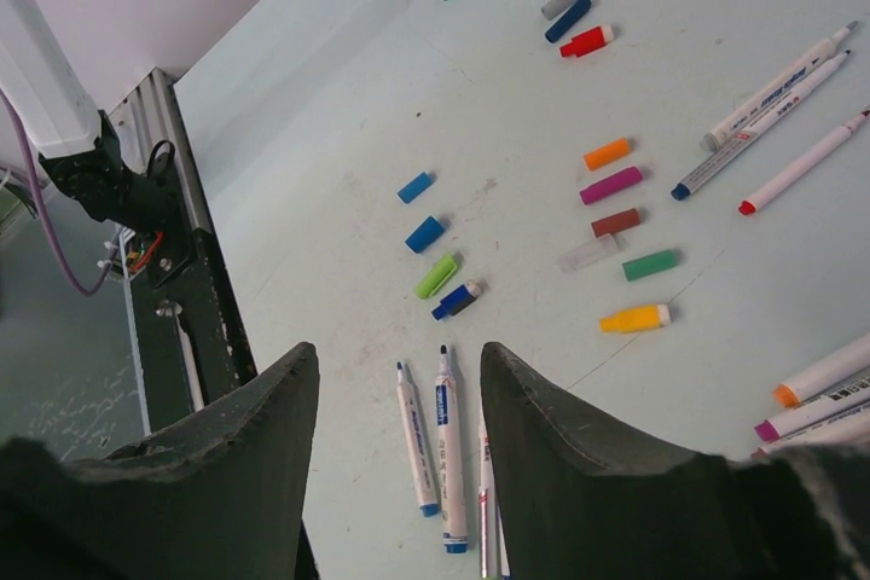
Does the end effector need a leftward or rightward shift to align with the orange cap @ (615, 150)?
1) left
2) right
2)
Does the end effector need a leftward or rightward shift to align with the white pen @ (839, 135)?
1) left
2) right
2)
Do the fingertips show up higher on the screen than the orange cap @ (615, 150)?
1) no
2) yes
1)
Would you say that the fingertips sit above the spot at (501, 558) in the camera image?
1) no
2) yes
2)
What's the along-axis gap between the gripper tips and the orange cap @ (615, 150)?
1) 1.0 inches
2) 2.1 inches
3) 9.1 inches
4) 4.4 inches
3)
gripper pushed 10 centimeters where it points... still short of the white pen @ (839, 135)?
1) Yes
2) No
1)
